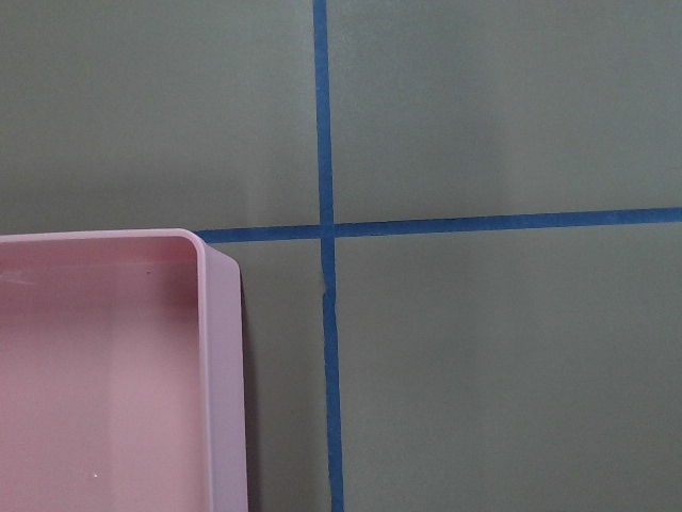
the spot at pixel (242,174) range from camera = 37.4 cm
lens-to-spot at pixel (370,31) distance = 37.5 cm
the spot at pixel (525,485) range from camera = 35.2 cm
direct distance the spot at pixel (525,485)–the spot at pixel (516,350) = 9.6 cm
depth of the spot at pixel (469,388) = 35.7 cm
